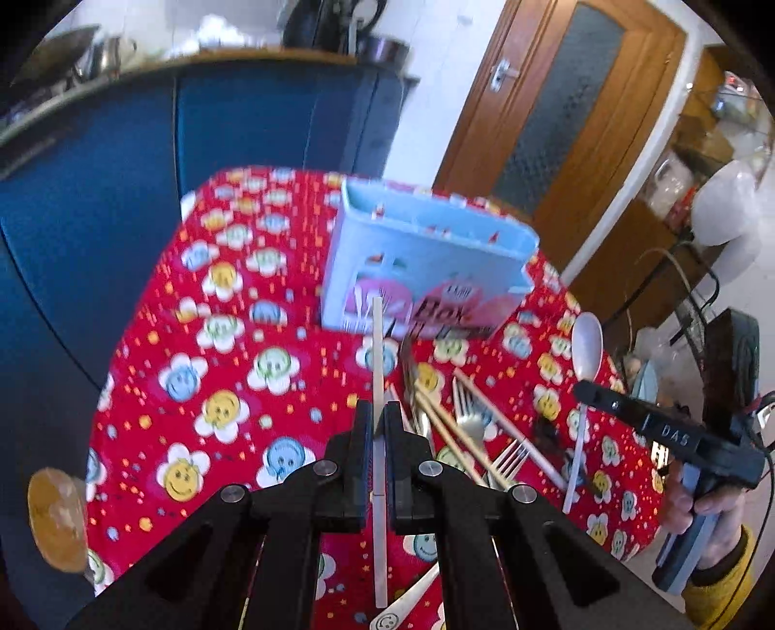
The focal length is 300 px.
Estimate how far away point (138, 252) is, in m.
0.451
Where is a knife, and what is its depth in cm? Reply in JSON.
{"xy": [407, 368], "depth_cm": 24.7}
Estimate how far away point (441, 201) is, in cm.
23.6
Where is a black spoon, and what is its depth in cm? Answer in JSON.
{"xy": [545, 432], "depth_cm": 23.4}
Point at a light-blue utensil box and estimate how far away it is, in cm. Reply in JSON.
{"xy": [431, 262], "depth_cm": 21.0}
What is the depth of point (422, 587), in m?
0.137
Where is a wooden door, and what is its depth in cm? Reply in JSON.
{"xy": [557, 112], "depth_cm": 91.9}
